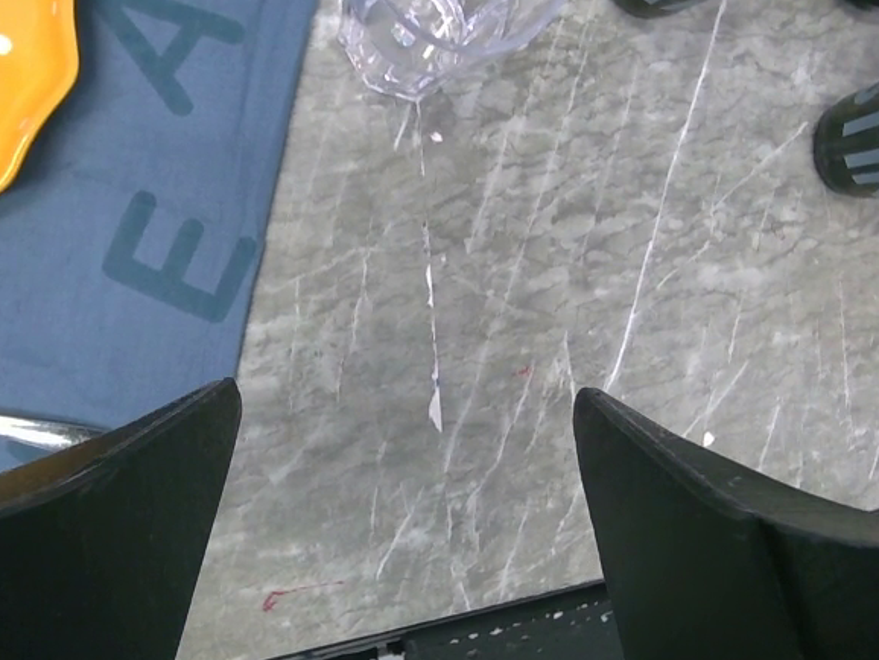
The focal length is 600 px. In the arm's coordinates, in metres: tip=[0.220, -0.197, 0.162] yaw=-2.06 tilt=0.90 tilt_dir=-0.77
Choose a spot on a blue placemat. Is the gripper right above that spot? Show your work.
Blue placemat: at (98, 285)
Where the gripper would land: (315, 353)
Error right in the picture ~ -0.095 m
Error up in the picture ~ 0.031 m
Picture right, in the arm's axes = (cos(yaw), sin(yaw)) = (cos(-2.06), sin(-2.06)) = (-0.470, -0.883)
Picture up, in the arm's axes = (-sin(yaw), cos(yaw)) = (0.883, -0.470)
Move = error right * picture right + error up * picture up = -0.095 * (-0.470, -0.883) + 0.031 * (0.883, -0.470) = (0.072, 0.069) m
Target = tip + move = (0.220, -0.197) + (0.072, 0.069) = (0.292, -0.128) m
Distance to move = sqrt(0.072**2 + 0.069**2) = 0.100 m
Lined up (within 0.02 m)? 0.100 >= 0.02, so no
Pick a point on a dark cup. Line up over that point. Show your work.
Dark cup: at (864, 145)
Where the gripper would land: (315, 353)
Error right in the picture ~ 0.303 m
Error up in the picture ~ 0.120 m
Picture right, in the arm's axes = (cos(yaw), sin(yaw)) = (cos(-2.06), sin(-2.06)) = (-0.470, -0.883)
Picture up, in the arm's axes = (-sin(yaw), cos(yaw)) = (0.883, -0.470)
Move = error right * picture right + error up * picture up = 0.303 * (-0.470, -0.883) + 0.120 * (0.883, -0.470) = (-0.036, -0.324) m
Target = tip + move = (0.220, -0.197) + (-0.036, -0.324) = (0.184, -0.521) m
Distance to move = sqrt((-0.036)**2 + (-0.324)**2) = 0.326 m
Lined up before moving (within 0.02 m)? 0.326 >= 0.02, so no
